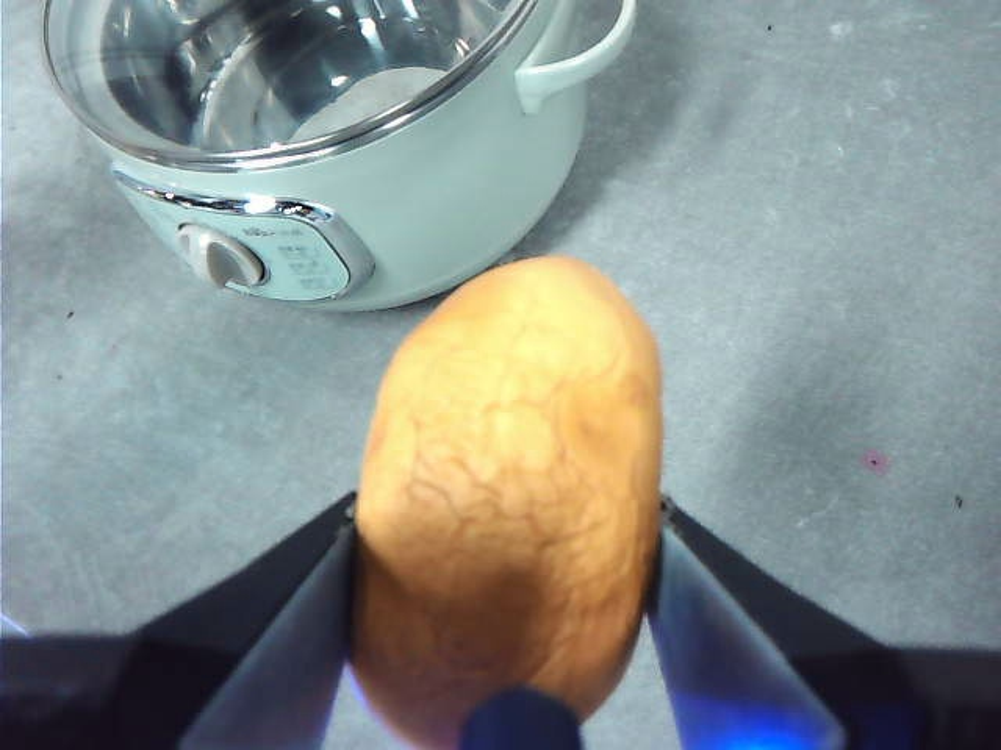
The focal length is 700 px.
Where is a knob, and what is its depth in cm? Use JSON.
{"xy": [221, 258], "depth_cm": 32.2}
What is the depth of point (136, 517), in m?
0.366
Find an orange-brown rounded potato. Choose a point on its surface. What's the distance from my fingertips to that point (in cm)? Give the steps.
Where the fingertips would meet: at (512, 508), depth: about 13.4 cm
Orange-brown rounded potato: at (509, 492), depth: about 9.4 cm
Forward = object depth - fingertip depth = 9.4 - 13.4 = -4.0 cm
Right of the fingertips: about 0.0 cm
Down from the fingertips: about -1.0 cm
Straight-line distance = sqrt(forward^2 + right^2 + down^2) = sqrt((-4.0)^2 + 0.0^2 + (-1.0)^2) = 4.1 cm
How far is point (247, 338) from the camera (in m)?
0.400
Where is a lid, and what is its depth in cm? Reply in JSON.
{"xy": [199, 85], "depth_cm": 39.3}
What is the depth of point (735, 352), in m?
0.353
